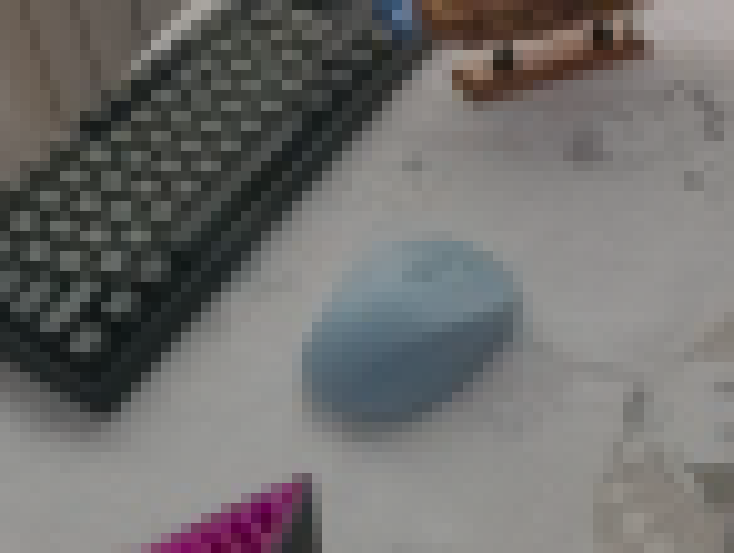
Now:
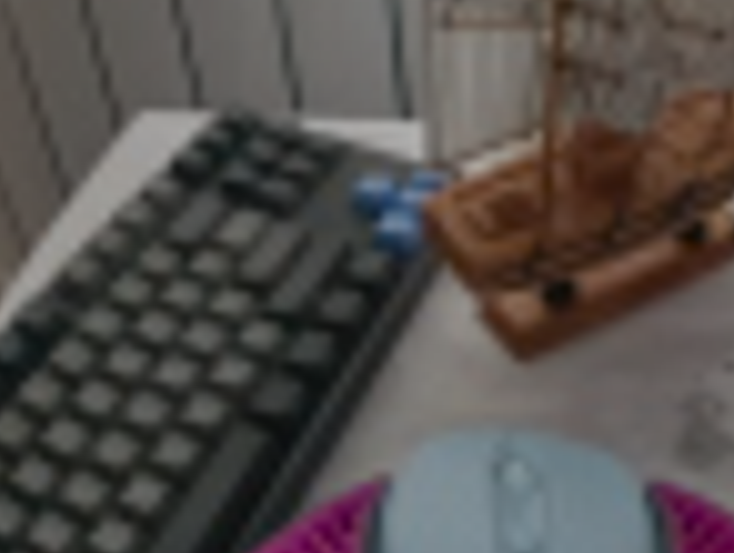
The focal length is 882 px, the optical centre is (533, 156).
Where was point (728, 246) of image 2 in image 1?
[627, 49]
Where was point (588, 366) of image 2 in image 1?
[518, 108]
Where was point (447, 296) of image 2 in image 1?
[433, 65]
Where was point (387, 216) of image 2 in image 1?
[395, 12]
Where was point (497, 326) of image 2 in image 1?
[461, 82]
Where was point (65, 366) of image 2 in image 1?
[181, 84]
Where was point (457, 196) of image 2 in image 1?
out of view
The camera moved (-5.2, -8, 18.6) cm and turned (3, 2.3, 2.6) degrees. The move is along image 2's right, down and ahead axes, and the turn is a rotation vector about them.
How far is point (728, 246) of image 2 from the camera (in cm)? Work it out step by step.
Match in image 1: (627, 49)
Lens distortion: small
Corrected for the turn = (627, 49) rotated by (-3, -2.3, -2.6) degrees = (587, 93)
Shift in y = 93 − 246 = -153 px
Pixels from centre = 93 − 156 = -63 px
Depth = (focal length × move down − pixels from centre × move ahead) ÷ shift = (882 × (-8) − (-63) × 18.6) ÷ (-153) = (-7056 − (-1171.8)) ÷ (-153) = -5884.2 ÷ (-153) = 38.5 cm
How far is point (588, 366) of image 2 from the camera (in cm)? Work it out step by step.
Match in image 1: (518, 108)
Lens distortion: small
Corrected for the turn = (518, 108) rotated by (-3, -2.3, -2.6) degrees = (481, 156)
Shift in y = 156 − 366 = -210 px
Pixels from centre = 156 − 156 = 0 px
Depth = (focal length × move down − pixels from centre × move ahead) ÷ shift = (882 × (-8) − 0 × 18.6) ÷ (-210) = (-7056 − 0) ÷ (-210) = -7056 ÷ (-210) = 33.6 cm
